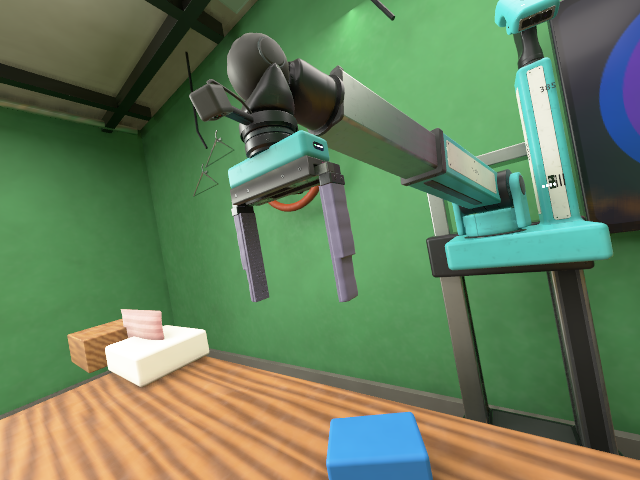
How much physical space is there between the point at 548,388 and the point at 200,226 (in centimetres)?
315.0

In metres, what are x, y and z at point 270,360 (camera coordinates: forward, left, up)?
(2.384, 0.481, -1.172)

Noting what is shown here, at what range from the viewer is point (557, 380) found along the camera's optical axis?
1177 millimetres

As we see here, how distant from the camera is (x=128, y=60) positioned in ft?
7.78

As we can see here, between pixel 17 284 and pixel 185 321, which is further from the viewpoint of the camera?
pixel 185 321

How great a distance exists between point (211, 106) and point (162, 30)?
278.3cm

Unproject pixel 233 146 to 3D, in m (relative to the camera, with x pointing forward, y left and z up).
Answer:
(2.387, 0.842, 0.910)

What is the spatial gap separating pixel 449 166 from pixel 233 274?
8.050 feet

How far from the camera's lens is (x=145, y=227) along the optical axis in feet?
11.22

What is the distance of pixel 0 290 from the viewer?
2364 millimetres

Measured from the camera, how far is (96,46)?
2171mm

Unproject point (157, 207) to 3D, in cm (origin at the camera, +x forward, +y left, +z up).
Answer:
(347.5, 230.3, 46.1)

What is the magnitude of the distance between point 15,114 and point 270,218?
3054 mm

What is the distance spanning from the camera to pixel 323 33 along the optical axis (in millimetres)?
1709

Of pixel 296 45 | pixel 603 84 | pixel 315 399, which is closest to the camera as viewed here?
pixel 315 399

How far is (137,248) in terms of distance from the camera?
330.7 centimetres

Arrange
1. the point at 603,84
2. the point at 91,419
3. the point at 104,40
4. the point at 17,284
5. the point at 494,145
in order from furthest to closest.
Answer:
1. the point at 17,284
2. the point at 104,40
3. the point at 494,145
4. the point at 603,84
5. the point at 91,419

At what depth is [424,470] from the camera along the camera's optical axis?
367mm

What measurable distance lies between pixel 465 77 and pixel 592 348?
1288 millimetres

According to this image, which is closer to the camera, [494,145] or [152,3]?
[494,145]

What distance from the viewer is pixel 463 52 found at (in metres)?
1.26

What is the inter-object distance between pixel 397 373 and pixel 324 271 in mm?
852

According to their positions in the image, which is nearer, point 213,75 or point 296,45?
point 296,45
